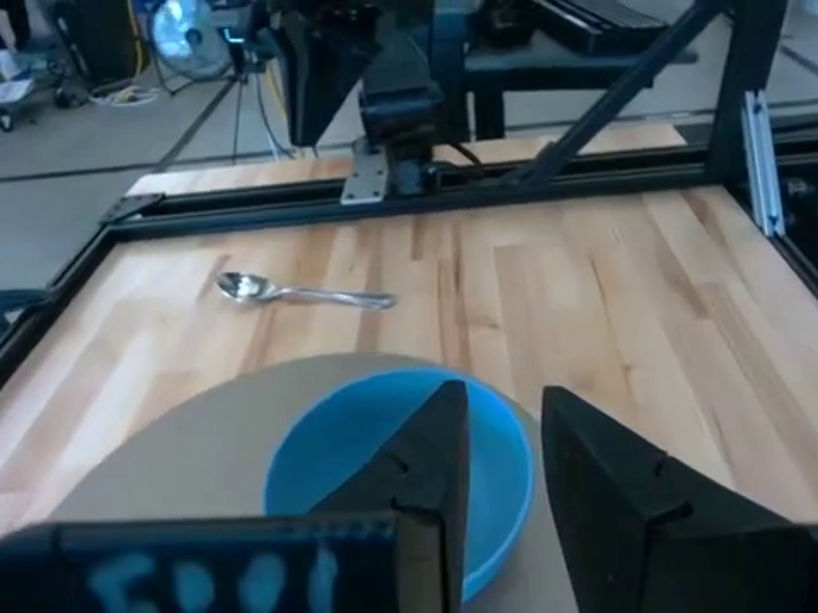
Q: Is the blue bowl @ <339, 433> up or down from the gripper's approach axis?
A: It's down.
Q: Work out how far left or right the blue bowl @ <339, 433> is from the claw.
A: 8.8 centimeters left, approximately.
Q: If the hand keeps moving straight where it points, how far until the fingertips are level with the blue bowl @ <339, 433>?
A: 21.1 centimeters ahead.
